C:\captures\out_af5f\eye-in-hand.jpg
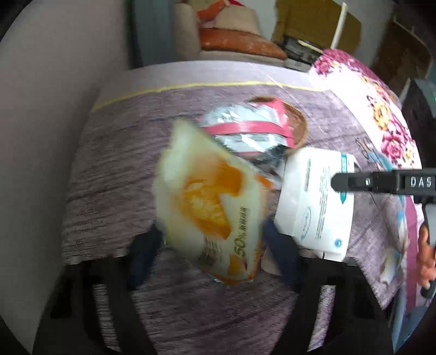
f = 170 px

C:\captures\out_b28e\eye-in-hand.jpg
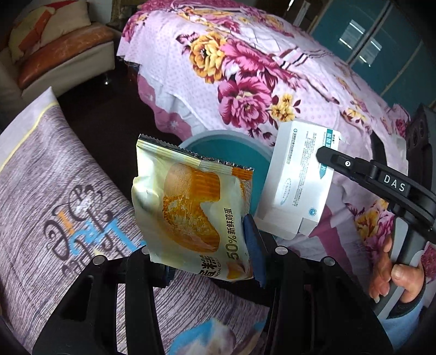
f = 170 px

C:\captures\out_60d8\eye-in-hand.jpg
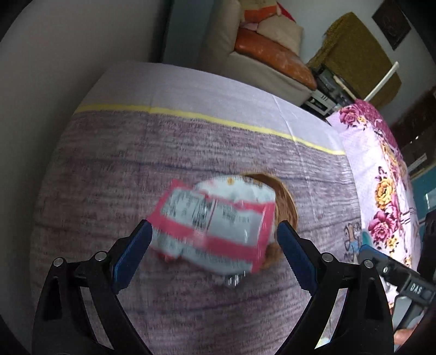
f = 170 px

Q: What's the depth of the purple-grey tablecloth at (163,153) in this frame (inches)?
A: 7.8
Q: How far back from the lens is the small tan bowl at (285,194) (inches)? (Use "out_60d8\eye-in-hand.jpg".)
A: 7.2
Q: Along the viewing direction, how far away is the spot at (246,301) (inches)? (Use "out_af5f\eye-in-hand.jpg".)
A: 4.6
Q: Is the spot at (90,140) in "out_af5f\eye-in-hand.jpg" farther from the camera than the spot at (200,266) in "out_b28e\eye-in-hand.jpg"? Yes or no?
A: Yes.
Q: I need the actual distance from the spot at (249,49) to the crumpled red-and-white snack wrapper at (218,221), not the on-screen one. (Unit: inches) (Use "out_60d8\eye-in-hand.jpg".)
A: 39.8
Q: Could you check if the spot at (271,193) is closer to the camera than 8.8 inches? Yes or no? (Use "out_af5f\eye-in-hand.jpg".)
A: Yes.
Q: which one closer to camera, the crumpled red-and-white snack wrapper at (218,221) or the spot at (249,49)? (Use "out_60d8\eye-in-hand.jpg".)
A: crumpled red-and-white snack wrapper at (218,221)
